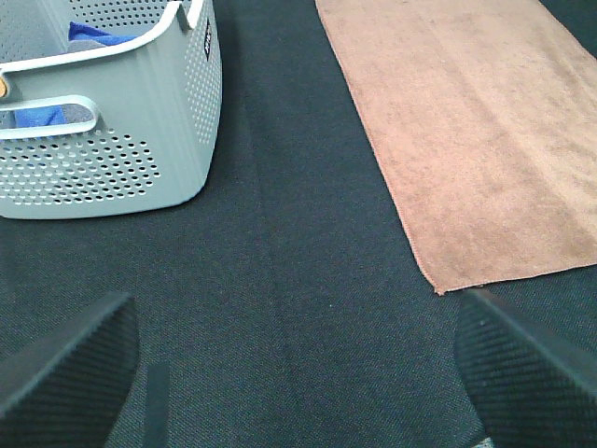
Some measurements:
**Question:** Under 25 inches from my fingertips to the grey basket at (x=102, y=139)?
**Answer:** Yes.

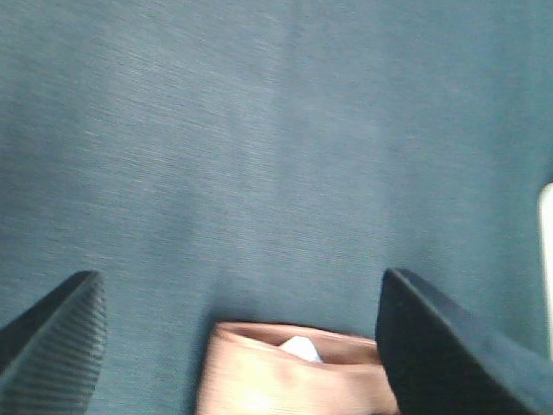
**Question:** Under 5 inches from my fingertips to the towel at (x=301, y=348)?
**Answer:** No.

